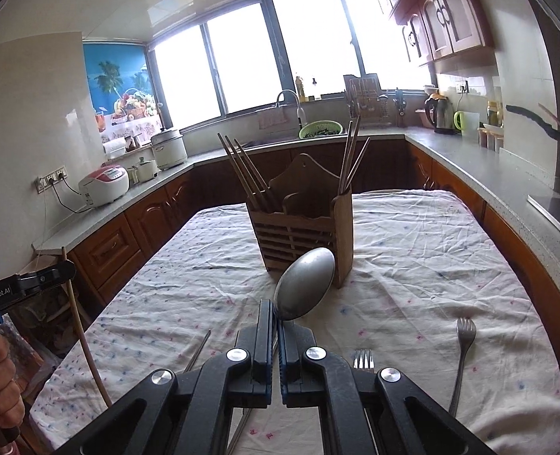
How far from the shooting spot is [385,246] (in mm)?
421

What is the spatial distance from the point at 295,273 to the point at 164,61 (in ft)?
9.562

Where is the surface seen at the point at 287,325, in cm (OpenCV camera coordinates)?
(0.3, 4.2, 10.0)

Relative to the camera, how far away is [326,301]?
33.7 cm

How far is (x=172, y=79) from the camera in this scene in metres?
2.084

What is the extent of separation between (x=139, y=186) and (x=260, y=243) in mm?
1335

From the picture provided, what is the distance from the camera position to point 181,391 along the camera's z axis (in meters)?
0.059

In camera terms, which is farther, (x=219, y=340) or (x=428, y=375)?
(x=219, y=340)

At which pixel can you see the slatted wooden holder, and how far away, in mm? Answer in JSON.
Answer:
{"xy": [301, 232], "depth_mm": 348}

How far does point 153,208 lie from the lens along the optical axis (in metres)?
1.295

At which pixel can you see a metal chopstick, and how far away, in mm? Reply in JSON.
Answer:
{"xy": [199, 349], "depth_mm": 294}

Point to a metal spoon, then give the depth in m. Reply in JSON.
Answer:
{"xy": [304, 284], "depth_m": 0.106}

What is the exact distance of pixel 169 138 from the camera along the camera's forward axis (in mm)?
1682

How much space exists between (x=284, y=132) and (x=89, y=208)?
1.603 meters

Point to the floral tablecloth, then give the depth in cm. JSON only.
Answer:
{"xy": [424, 257], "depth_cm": 36.8}

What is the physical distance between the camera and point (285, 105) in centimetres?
183.8

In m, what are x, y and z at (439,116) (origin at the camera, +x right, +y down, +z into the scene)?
(0.983, -0.698, 1.153)

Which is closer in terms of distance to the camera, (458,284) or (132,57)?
(458,284)

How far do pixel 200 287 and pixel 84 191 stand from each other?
1316 millimetres

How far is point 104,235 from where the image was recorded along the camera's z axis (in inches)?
37.48

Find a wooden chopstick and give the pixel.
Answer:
[82, 335]

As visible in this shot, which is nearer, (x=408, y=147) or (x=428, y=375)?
(x=428, y=375)
